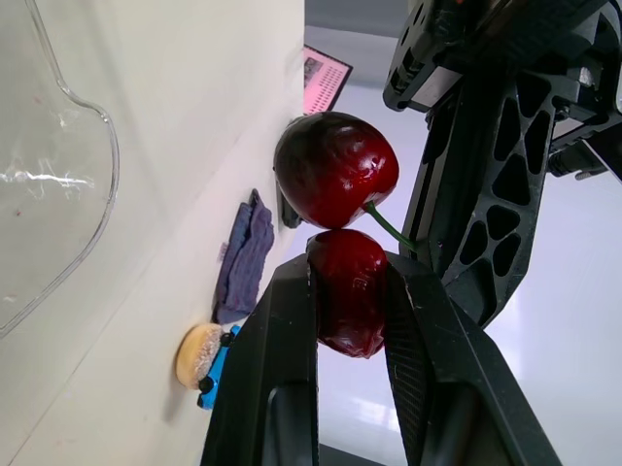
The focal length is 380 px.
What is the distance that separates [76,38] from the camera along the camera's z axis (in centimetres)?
21.0

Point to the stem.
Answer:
(389, 228)

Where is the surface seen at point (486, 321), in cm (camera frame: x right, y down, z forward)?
(4.6, 2.3, 9.9)

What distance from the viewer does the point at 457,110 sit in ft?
0.336

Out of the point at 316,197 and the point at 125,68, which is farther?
the point at 125,68

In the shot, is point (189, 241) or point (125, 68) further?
point (189, 241)

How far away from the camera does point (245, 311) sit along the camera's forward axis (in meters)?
0.576

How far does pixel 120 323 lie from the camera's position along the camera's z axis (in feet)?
1.003

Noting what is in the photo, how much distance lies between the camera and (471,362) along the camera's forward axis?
2.37 inches

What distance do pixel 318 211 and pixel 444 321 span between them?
41 millimetres

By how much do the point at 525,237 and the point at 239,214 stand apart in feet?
1.417

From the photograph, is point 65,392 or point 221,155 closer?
point 65,392

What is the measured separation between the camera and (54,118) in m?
0.208

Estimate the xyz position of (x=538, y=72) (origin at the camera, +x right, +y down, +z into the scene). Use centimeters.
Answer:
(6.1, -4.3, 10.0)

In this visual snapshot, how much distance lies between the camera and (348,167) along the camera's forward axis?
0.089m

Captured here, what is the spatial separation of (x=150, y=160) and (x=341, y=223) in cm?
24.7

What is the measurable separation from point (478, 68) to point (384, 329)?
7.3 centimetres

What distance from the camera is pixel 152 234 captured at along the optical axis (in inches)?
12.66
